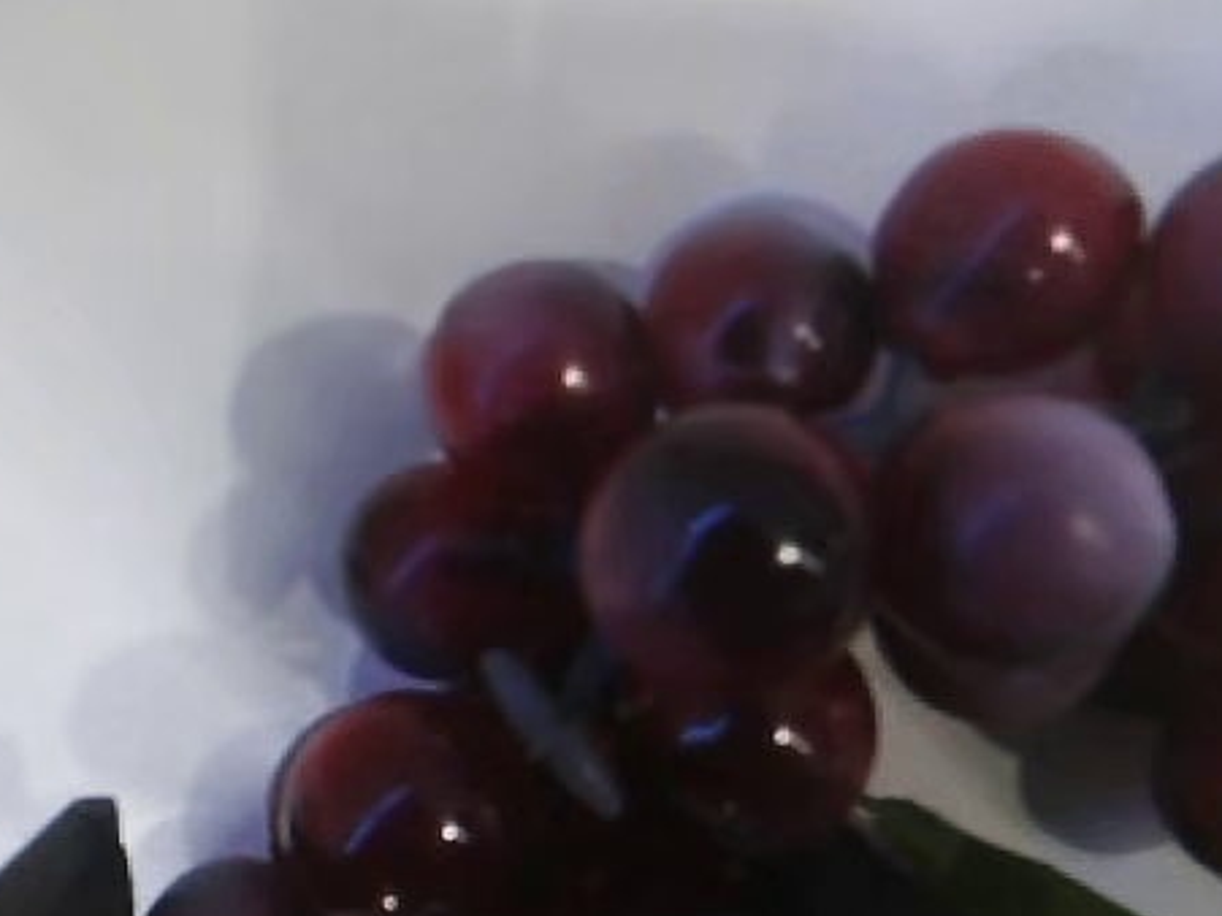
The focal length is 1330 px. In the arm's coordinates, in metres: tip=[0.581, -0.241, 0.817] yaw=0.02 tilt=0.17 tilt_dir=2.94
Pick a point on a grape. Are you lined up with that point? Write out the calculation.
Grape: pixel (1012, 237)
Going straight down, the gripper lands at: (429, 833)
Gap right in the picture ~ 0.041 m
Gap up in the picture ~ 0.055 m
Picture right, in the arm's axes = (cos(yaw), sin(yaw)) = (cos(0.02), sin(0.02)) = (1.000, 0.020)
Picture up, in the arm's axes = (-sin(yaw), cos(yaw)) = (-0.020, 1.000)
Move = gap right * picture right + gap up * picture up = 0.041 * (1.000, 0.020) + 0.055 * (-0.020, 1.000) = (0.040, 0.056) m
Goal = tip + move = (0.581, -0.241) + (0.040, 0.056) = (0.621, -0.185) m
Length of the move = sqrt(0.040**2 + 0.056**2) = 0.069 m
Lined up (within 0.02 m)? 0.069 >= 0.02, so no
